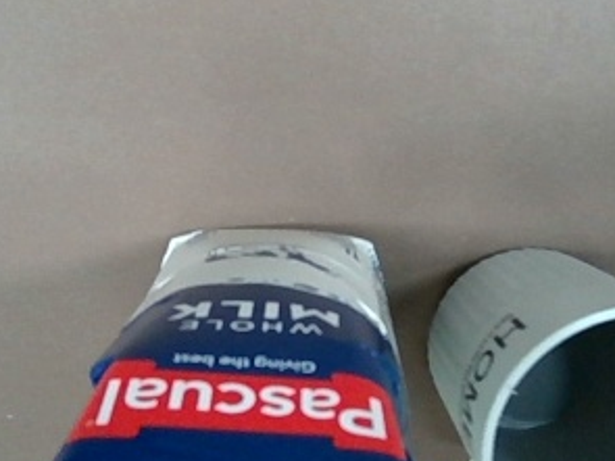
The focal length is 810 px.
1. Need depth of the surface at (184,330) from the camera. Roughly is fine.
16 cm
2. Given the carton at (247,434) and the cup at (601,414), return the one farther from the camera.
The cup
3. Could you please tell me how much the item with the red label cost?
I'm sorry, but the photo doesn't show what it cost.
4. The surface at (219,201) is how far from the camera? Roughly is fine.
30 cm
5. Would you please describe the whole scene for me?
A blue, red and white carton of Pascual whole milk appears with its lettering upside down. To its right is a pale cup with dark lettering on its side, partly cut off by the edge of the photo. Both are against a plain brownish surface.
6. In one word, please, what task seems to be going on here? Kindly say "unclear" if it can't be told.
Unclear
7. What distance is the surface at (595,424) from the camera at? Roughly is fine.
30 cm
